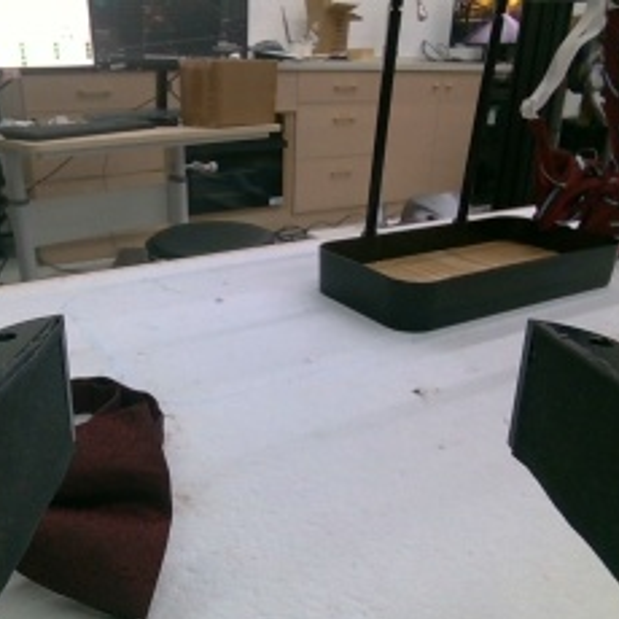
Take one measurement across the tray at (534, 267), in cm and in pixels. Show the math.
True span ≈ 19.8 cm
Opposite edges: (327, 293), (617, 250)
Apparent span = √((617 - 327)² + (293 - 250)²) = 293 px
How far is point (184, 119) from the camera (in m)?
1.738
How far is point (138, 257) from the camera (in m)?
2.529
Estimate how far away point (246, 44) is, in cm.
193.7
